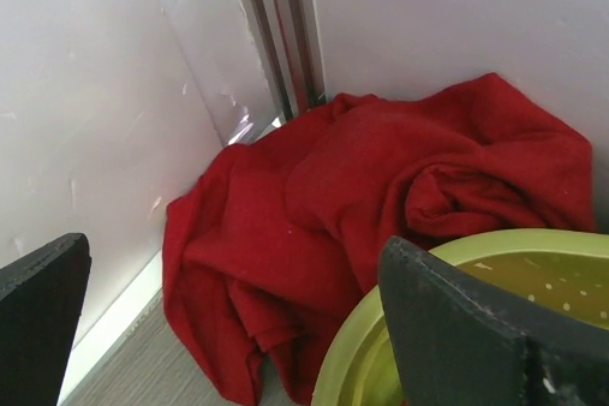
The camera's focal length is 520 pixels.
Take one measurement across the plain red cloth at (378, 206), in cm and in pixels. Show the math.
Physical size ≈ 24.9 cm
Opposite edges: (176, 331), (539, 108)
Size in pixels = sqrt((539 - 176)^2 + (331 - 108)^2) = 426 px
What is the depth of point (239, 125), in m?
0.396
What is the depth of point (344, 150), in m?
0.276
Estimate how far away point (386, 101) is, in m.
0.335
